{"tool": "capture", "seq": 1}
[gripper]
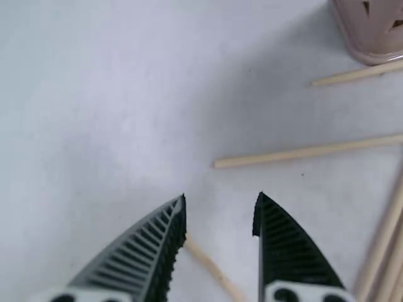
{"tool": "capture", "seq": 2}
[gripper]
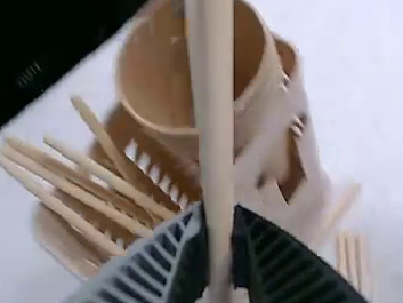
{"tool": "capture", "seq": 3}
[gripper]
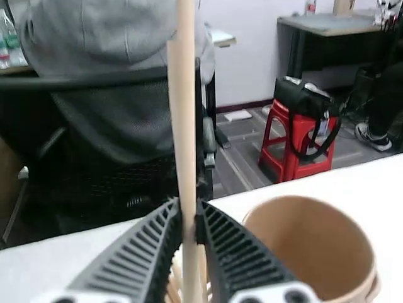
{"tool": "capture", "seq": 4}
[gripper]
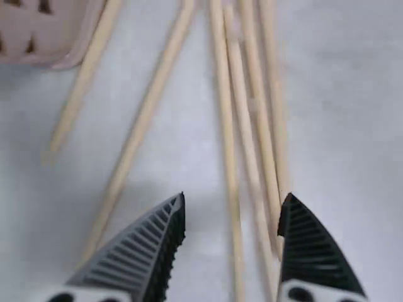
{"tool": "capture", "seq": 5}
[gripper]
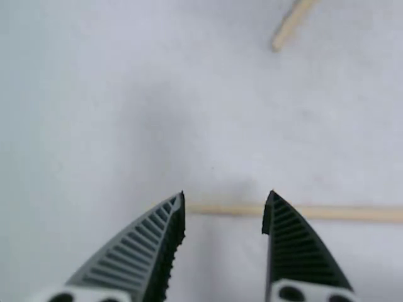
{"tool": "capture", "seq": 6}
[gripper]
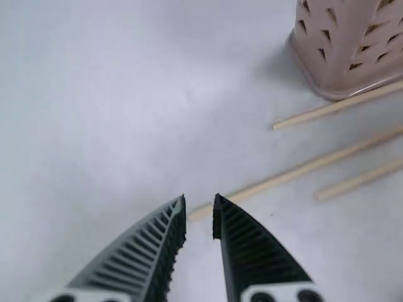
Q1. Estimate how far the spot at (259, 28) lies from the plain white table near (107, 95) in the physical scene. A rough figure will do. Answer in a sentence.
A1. It comes to 0.12 m.

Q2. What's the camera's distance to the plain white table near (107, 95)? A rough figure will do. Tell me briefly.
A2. Depth: 0.21 m.

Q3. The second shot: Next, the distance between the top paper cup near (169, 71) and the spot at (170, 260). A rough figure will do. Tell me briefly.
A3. About 0.17 m, straight-line.

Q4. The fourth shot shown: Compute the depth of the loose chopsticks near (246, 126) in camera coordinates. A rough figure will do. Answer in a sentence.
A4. That's 0.13 m.

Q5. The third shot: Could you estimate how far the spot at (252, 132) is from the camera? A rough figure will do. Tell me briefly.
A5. Roughly 1.86 m.

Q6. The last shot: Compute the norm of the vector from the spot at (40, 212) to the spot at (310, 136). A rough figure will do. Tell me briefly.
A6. About 0.18 m.

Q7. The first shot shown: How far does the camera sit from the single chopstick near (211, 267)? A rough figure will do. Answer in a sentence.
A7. It's about 0.16 m away.

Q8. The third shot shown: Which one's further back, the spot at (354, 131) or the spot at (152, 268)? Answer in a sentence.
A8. It would be the spot at (354, 131).

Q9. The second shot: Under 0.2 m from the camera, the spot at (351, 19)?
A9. No

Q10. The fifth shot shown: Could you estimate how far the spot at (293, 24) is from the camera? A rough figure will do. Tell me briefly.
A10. Roughly 0.12 m from the viewpoint.

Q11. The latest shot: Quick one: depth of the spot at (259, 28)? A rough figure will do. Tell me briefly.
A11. About 0.20 m from the camera.

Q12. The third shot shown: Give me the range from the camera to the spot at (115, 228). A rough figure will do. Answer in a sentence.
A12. The spot at (115, 228) sits about 0.42 m away.

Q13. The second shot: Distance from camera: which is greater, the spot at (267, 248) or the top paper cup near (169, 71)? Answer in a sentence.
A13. The more distant is the top paper cup near (169, 71).

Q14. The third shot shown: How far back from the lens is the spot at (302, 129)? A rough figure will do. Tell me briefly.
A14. Around 1.31 m.

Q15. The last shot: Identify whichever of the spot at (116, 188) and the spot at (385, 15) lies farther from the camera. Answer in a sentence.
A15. That's the spot at (116, 188).

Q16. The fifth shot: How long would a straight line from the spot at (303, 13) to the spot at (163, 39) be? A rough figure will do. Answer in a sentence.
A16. They're about 0.07 m apart.

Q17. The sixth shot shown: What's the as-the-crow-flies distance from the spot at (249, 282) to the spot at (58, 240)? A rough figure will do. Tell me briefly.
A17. Looks like 0.14 m.

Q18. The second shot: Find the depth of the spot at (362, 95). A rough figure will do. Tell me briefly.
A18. Approximately 0.38 m.

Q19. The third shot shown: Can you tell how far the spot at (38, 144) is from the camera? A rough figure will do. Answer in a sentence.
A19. Its depth is about 0.63 m.

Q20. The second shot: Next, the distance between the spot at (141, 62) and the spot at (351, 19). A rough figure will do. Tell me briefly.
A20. ~0.21 m

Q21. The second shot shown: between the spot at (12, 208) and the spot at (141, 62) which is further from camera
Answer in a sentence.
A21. I'd go with the spot at (12, 208).

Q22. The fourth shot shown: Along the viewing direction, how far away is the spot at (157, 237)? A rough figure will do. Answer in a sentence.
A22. The camera is 0.10 m from the spot at (157, 237).

